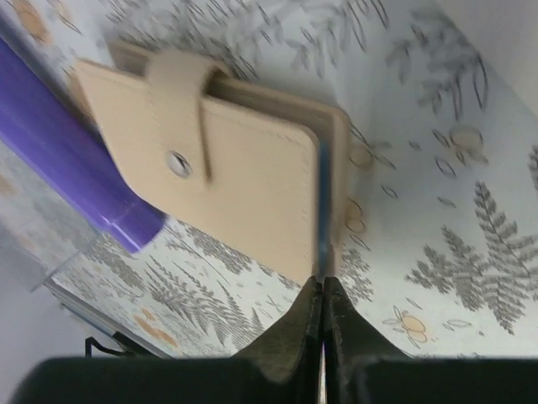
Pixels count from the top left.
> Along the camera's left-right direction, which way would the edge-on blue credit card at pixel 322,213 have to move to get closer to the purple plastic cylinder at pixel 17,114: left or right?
left
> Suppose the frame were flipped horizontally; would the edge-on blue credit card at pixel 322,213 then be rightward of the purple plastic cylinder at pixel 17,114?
no
